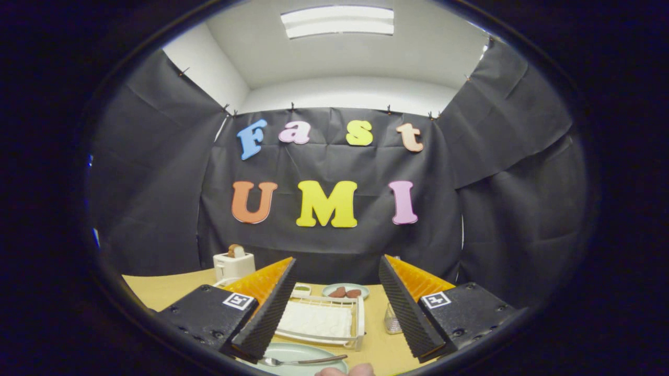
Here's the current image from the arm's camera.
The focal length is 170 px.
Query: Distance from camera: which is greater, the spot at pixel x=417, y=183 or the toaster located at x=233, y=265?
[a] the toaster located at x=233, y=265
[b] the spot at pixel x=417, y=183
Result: b
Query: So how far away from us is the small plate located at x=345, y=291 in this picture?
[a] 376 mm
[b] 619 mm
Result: b
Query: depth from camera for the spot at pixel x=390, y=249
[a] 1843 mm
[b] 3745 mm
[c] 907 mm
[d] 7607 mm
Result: c
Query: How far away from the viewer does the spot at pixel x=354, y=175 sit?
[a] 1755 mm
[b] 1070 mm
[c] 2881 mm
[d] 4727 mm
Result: b
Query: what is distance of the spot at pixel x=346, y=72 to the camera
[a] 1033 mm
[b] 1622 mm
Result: b
